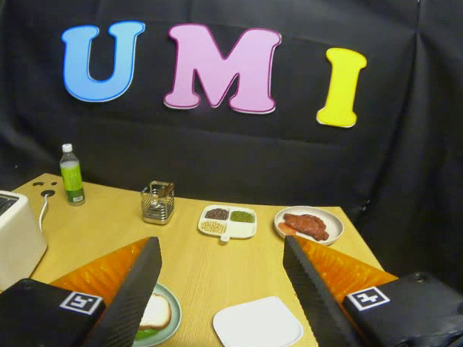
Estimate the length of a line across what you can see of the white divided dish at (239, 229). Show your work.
True size ≈ 16.0 cm
Edge pixels: (198, 221), (256, 226)
Apparent size = sqrt((256 - 198)^2 + (226 - 221)^2) = 58 px
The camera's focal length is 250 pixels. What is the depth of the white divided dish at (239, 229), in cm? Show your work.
Distance = focal length * true size / apparent size = 250 * 16.0 / 58 = 69.0 cm
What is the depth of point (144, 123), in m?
0.816
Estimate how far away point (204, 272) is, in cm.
46.5
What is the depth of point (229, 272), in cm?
47.2
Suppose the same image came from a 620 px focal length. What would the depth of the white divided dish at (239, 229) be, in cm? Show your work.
Distance = focal length * true size / apparent size = 620 * 16.0 / 58 = 171.0 cm
